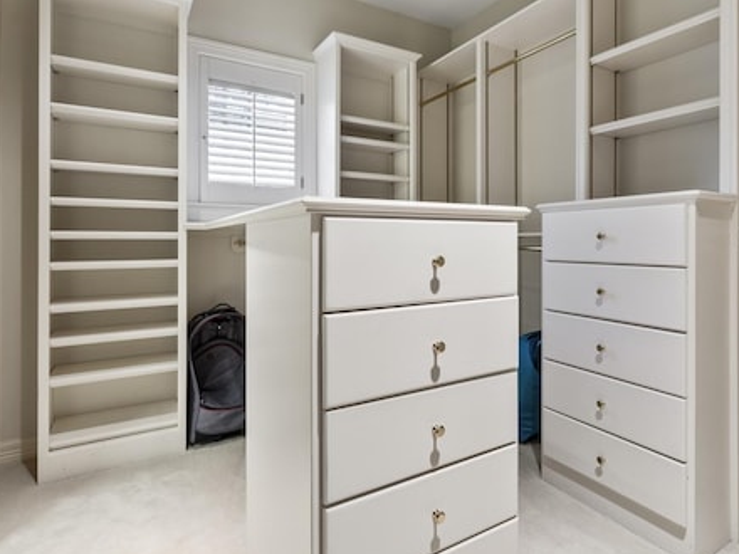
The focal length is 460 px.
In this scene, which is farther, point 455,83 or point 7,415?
point 455,83

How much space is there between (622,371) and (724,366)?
0.33 meters

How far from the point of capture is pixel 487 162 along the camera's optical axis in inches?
114

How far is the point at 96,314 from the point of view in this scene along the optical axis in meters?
2.43

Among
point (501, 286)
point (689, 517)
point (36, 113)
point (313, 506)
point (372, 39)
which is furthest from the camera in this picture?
point (372, 39)

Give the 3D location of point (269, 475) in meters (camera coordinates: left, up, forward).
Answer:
(0.26, -0.52, 1.26)

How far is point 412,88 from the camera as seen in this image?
304 centimetres

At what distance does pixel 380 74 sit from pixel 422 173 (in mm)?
766

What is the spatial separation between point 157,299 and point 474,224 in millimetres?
1746

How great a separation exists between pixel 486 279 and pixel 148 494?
1.73m

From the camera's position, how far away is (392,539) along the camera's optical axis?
3.49 feet

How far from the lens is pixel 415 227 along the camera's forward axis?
1.03 m

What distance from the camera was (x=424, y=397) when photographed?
1086mm

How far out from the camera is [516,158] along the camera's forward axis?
2.90 m

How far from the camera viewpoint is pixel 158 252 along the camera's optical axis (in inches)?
99.9

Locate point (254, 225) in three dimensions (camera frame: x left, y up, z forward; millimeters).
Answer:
(326, 151, 1347)

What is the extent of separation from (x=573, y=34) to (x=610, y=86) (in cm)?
45

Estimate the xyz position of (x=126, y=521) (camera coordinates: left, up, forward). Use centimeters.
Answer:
(90, -91, 185)

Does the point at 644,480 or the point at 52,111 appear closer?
the point at 644,480

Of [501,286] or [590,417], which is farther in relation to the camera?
[590,417]

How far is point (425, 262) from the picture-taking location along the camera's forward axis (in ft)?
3.47

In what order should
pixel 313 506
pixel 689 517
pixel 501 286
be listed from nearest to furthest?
pixel 313 506 < pixel 501 286 < pixel 689 517

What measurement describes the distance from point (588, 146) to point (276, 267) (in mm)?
1673
